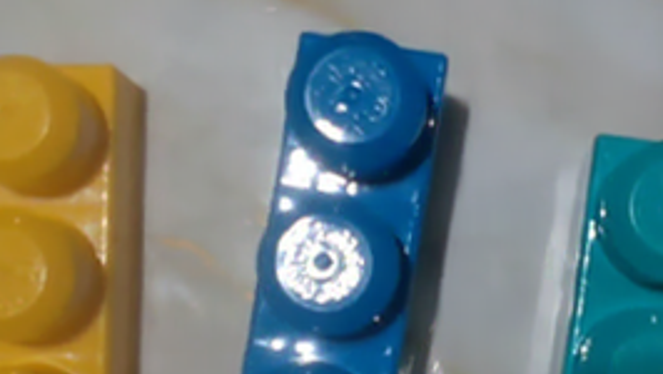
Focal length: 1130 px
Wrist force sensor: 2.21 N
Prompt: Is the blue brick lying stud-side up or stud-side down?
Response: Stud-side up

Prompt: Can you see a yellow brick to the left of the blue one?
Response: Yes, there is a yellow brick to the left of the blue one.

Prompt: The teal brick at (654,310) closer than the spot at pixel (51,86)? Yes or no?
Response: Yes

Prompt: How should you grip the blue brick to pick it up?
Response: Close the gripper gently on its two long, flat sides and lift it straight up.

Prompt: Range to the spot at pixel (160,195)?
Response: Roughly 270mm

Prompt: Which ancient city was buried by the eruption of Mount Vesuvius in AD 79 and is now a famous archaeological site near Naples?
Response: That city was Pompeii.

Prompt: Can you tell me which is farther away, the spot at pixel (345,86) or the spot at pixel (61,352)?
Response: The spot at pixel (61,352)

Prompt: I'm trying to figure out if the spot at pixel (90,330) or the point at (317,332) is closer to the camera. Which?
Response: The point at (317,332)

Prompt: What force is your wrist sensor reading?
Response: My wrist force sensor is reading 2.21 N.

